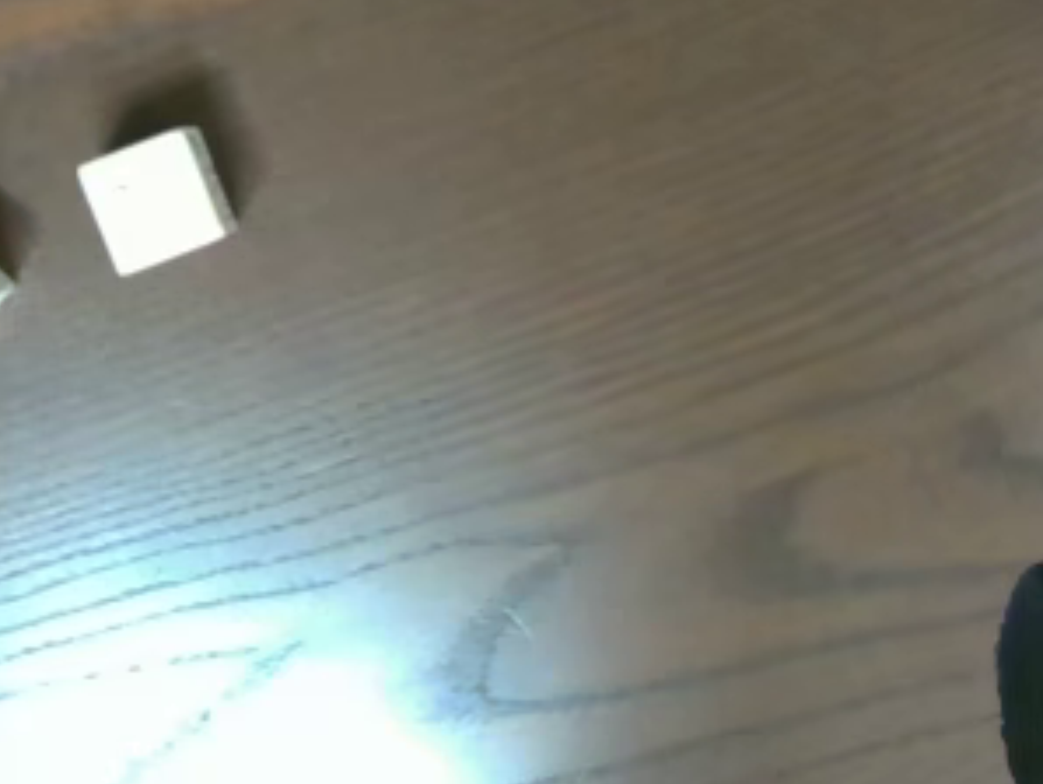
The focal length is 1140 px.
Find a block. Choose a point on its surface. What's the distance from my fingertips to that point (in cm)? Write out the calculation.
Where the fingertips would meet: pixel (427, 657), depth ≈ 9.5 cm
Block: pixel (155, 197), depth ≈ 29.2 cm
Ahead = object depth - fingertip depth = 29.2 - 9.5 = 19.7 cm
Right of the fingertips ≈ -7.0 cm
Down from the fingertips ≈ -4.6 cm
Total distance = √(ahead² + right² + down²) = √(19.7² + (-7.0)² + (-4.6)²) = 21.4 cm
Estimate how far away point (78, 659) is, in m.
0.334
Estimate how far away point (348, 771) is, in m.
0.342
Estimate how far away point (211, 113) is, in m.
0.322
